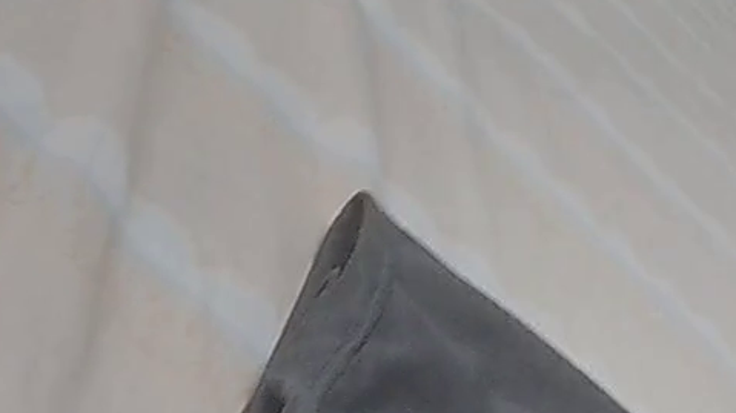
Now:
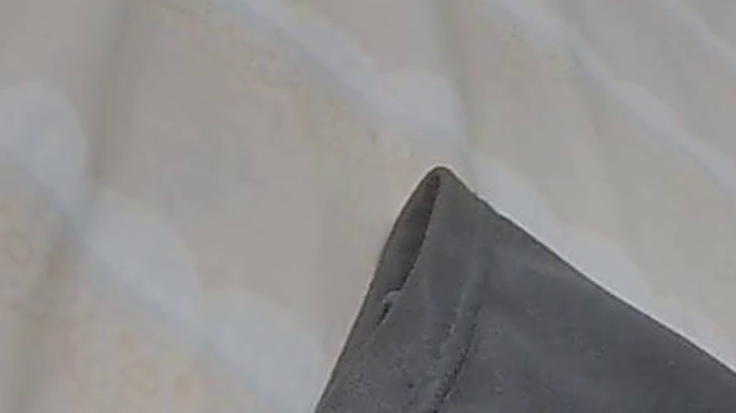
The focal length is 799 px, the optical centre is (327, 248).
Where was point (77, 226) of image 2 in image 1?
[120, 219]
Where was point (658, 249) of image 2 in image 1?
[514, 261]
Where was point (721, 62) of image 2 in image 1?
[586, 116]
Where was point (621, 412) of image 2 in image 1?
[473, 368]
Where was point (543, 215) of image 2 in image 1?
[430, 231]
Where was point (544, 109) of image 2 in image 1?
[439, 151]
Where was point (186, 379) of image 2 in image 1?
[192, 326]
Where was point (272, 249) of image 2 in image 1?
[246, 243]
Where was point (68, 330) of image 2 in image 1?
[117, 289]
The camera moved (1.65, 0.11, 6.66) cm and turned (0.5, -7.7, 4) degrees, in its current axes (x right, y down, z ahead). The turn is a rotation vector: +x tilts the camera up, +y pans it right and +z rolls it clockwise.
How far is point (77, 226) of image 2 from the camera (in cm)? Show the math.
Same point in image 1: (120, 219)
Lens distortion: small
Corrected for the turn = (120, 219) rotated by (-0.5, 7.7, -4) degrees = (230, 237)
Disparity in x = 230 − 77 = 153 px
Pixels from centre = 230 − 327 = -97 px
Depth = (focal length × move right − pixels from centre × move ahead) / disparity = (799 × 1.65 − (-97) × 6.66) / 153 = (1318.35 − (-646.02)) / 153 = 1964.37 / 153 = 12.8 cm
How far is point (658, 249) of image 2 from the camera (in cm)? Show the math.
Same point in image 1: (514, 261)
Lens distortion: too large to triangulate
Depth by eye ≈ 19.1 cm
